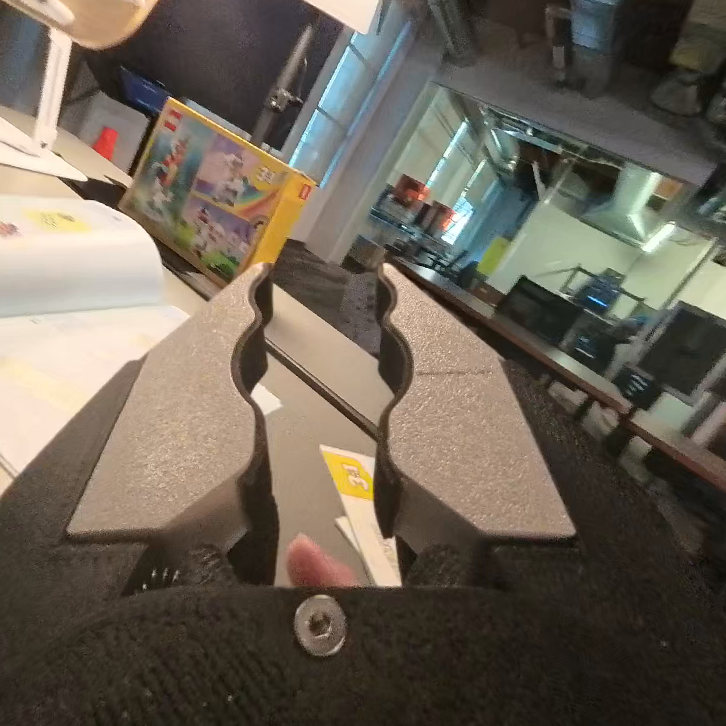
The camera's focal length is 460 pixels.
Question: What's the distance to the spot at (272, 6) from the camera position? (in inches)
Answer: Approx. 66.0 inches

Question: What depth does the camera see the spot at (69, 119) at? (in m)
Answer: Approx. 2.267 metres

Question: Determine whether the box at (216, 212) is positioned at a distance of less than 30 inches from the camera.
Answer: Yes

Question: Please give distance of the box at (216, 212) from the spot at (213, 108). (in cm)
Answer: Approx. 171.0 centimetres

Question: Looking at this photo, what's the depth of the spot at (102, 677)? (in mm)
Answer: Approx. 48 millimetres

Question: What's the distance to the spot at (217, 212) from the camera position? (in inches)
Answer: Approx. 17.7 inches

